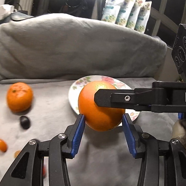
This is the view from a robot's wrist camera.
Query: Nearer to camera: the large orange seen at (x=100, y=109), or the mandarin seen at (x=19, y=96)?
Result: That's the large orange.
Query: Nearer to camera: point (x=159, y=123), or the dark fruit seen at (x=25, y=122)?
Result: That's the dark fruit seen at (x=25, y=122).
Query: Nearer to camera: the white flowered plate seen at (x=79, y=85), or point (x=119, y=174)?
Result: That's point (x=119, y=174).
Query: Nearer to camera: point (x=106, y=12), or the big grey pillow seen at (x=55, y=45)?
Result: That's the big grey pillow seen at (x=55, y=45).
